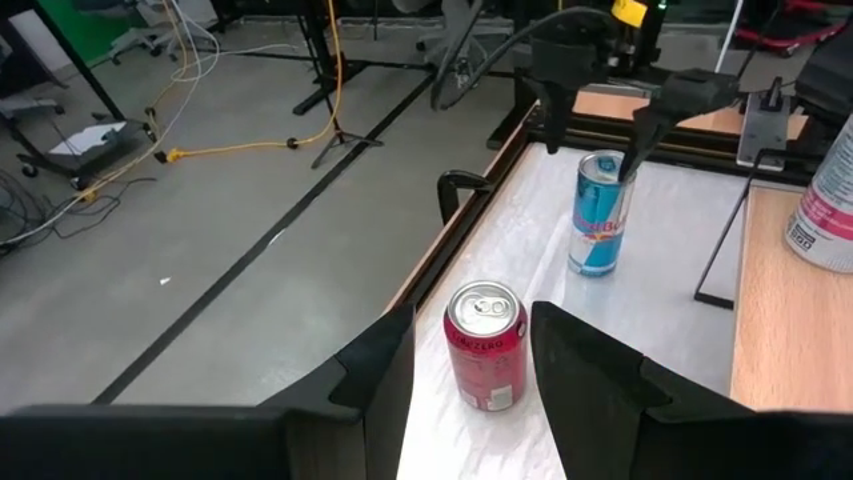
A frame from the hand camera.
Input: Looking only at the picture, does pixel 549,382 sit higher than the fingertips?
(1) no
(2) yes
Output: (1) no
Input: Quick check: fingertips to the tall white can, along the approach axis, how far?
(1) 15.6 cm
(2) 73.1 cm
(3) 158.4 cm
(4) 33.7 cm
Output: (1) 15.6 cm
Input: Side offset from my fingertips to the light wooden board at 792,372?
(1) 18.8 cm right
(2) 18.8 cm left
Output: (1) 18.8 cm right
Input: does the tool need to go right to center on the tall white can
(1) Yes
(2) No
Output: (1) Yes
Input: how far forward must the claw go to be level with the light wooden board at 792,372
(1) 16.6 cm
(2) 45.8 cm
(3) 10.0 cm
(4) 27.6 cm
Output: (3) 10.0 cm
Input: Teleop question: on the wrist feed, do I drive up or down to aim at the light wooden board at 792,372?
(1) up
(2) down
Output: (2) down
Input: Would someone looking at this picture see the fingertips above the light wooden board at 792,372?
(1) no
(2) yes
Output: (2) yes
